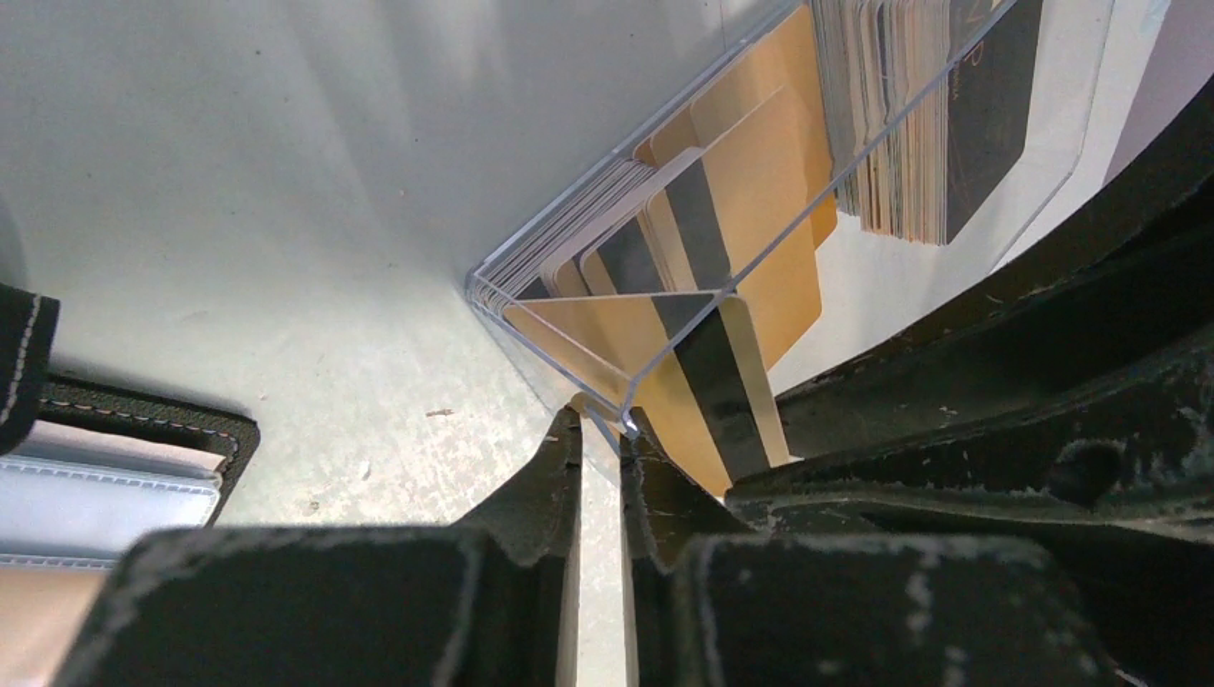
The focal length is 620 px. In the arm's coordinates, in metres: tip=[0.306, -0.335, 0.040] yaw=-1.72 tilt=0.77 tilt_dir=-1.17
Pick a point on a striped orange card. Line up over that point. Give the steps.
Striped orange card: at (709, 379)
Spot straight below the gripper: (526, 366)
Error right in the image ≈ 0.008 m
Error up in the image ≈ 0.022 m, after correcting for the viewing angle (in raw pixels, the point is below the landing spot)
Image right, in the arm's axes = (cos(yaw), sin(yaw)) = (cos(-1.72), sin(-1.72)) = (-0.149, -0.989)
Image up, in the arm's axes = (-sin(yaw), cos(yaw)) = (0.989, -0.149)
Move = error right * image right + error up * image up = 0.008 * (-0.149, -0.989) + 0.022 * (0.989, -0.149) = (0.021, -0.011) m
New position = tip + move = (0.306, -0.335) + (0.021, -0.011) = (0.327, -0.346) m
Distance to move = sqrt(0.021^2 + (-0.011)^2) = 0.024 m
Lined up to begin with (within 0.02 m)? 0.024 >= 0.02, so no
